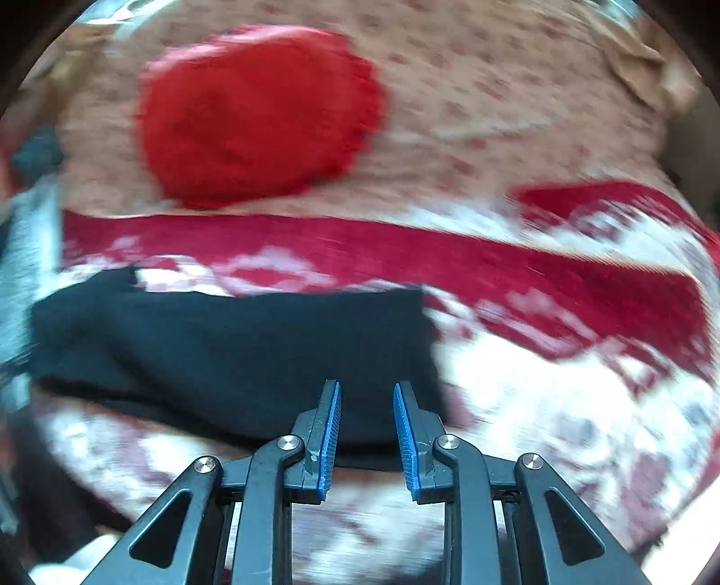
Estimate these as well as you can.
1. Estimate the camera's range to the point at (x=415, y=505). Report lengths in centimeters. Answer in a sentence.
Seen from the camera, the point at (x=415, y=505) lies at a depth of 15.9 cm.
2. Report the depth value at the cushion at (x=257, y=117). Report lengths in centimeters. Answer in a sentence.
Along the camera's viewing axis, the cushion at (x=257, y=117) is 28.0 cm out.
3. distance from the cushion at (x=257, y=117) to the point at (x=341, y=287)? Report lengths in centimeters. Answer in a sentence.
The Euclidean distance from the cushion at (x=257, y=117) to the point at (x=341, y=287) measures 27.4 cm.
4. For this photo, is the point at (x=189, y=209) or the pants at (x=225, y=351) closer to the camera? Answer in a sentence.
Between the point at (x=189, y=209) and the pants at (x=225, y=351), the one closer to the camera is the pants at (x=225, y=351).
5. I need to know: is the point at (x=416, y=215) nearer the camera than the point at (x=418, y=294) is? (yes/no)
no
